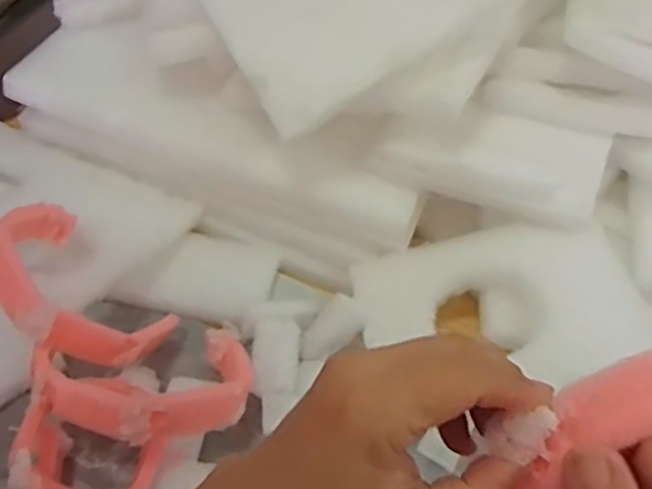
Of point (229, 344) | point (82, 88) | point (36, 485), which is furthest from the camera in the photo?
point (82, 88)

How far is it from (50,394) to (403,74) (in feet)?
1.112

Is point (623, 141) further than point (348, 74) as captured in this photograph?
Yes

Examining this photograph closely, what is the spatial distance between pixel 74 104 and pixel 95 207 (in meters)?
0.109

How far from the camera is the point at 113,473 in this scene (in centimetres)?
47.2

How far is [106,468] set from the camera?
47.3 cm

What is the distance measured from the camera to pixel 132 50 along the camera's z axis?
61.0cm

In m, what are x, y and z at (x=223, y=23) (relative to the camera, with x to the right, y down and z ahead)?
(-0.084, -0.177, 0.550)

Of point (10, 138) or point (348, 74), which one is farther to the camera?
point (10, 138)

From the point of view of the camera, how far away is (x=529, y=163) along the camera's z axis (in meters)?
0.573

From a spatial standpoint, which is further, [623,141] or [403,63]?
[623,141]

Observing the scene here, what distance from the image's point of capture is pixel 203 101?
0.611 metres

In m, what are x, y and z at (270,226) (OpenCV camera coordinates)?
(-0.051, -0.016, 0.612)

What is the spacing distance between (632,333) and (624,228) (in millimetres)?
100

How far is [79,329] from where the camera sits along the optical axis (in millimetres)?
454

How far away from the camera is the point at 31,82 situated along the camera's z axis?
0.611 meters

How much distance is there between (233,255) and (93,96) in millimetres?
199

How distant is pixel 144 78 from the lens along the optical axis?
0.616 m

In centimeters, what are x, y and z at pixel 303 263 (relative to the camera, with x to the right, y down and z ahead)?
(-2.1, 1.7, 60.4)

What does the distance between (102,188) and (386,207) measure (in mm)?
259

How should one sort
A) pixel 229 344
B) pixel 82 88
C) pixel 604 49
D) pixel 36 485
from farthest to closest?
1. pixel 82 88
2. pixel 604 49
3. pixel 229 344
4. pixel 36 485

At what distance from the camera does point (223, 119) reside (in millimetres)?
609

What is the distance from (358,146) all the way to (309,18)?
0.112 meters
